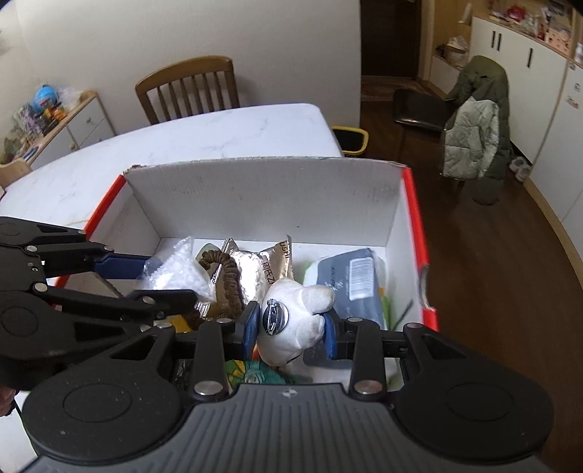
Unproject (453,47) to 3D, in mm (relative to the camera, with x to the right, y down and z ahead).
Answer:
(1472, -1755, 1626)

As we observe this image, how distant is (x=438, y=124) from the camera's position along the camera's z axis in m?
1.009

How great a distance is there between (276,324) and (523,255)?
59.57 inches

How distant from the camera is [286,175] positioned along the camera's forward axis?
227mm

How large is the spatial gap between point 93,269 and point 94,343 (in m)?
0.085

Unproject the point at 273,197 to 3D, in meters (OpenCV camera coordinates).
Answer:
(-0.015, -0.042, 0.249)

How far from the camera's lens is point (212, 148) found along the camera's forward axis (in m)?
0.439

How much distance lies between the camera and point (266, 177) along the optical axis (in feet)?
0.762

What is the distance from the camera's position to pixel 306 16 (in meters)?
0.831

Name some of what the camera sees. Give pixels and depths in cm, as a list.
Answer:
- box [262, 193]: 24.7 cm
- plush toy [295, 320]: 12.4 cm

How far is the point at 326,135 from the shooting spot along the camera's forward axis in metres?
0.425

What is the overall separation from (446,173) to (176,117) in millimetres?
1236

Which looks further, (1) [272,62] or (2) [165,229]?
(1) [272,62]

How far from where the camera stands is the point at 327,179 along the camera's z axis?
224mm

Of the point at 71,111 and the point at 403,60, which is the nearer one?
the point at 71,111

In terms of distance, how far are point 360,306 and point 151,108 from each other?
1.216 metres

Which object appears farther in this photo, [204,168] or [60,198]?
[60,198]

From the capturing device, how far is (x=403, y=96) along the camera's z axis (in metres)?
1.188
